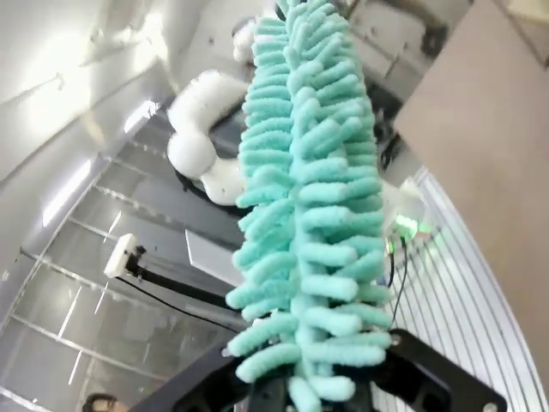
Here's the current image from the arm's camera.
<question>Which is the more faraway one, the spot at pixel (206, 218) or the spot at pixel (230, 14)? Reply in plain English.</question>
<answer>Of the spot at pixel (206, 218) and the spot at pixel (230, 14), the more distant from the viewpoint is the spot at pixel (230, 14).</answer>
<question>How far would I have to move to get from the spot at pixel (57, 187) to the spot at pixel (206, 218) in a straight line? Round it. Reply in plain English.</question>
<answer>distance from the spot at pixel (57, 187) to the spot at pixel (206, 218) is roughly 1.8 m</answer>
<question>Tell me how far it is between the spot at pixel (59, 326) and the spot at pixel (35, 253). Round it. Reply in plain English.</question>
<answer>The straight-line distance between the spot at pixel (59, 326) and the spot at pixel (35, 253) is 0.7 m.</answer>
